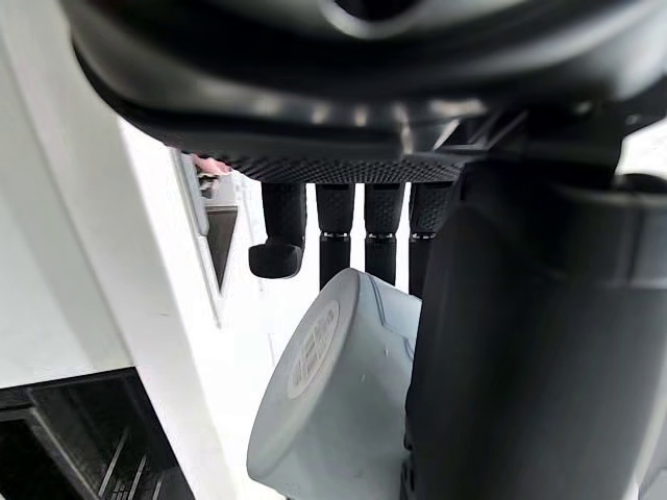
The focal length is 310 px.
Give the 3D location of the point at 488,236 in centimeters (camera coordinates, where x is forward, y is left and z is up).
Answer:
(4.4, -2.0, 0.4)

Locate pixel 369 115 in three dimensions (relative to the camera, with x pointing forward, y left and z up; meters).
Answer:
(0.051, -0.004, 0.025)

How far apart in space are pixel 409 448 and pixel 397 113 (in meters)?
0.064

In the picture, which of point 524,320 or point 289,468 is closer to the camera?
point 524,320

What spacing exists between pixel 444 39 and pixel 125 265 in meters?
0.219

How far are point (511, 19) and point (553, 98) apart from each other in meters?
0.013

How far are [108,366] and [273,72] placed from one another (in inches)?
11.09

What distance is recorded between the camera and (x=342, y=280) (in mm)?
94

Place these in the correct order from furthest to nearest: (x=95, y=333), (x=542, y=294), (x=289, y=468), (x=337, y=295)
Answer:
(x=95, y=333)
(x=337, y=295)
(x=289, y=468)
(x=542, y=294)

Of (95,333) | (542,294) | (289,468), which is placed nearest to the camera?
(542,294)

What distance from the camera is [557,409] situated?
0.139ft

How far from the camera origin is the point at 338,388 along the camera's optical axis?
67 millimetres

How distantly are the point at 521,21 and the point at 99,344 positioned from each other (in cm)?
29.5

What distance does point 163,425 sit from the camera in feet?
0.845

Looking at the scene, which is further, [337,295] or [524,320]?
[337,295]

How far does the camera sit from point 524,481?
0.045 metres

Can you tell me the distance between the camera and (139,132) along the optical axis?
0.187 m

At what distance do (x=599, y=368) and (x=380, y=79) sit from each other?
5.0 centimetres

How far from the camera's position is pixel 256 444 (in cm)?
8.5

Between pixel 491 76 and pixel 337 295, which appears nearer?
pixel 491 76

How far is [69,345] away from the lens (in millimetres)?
232

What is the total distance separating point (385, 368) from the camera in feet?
0.230

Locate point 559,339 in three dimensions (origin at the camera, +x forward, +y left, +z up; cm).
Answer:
(4.0, -2.7, -1.0)
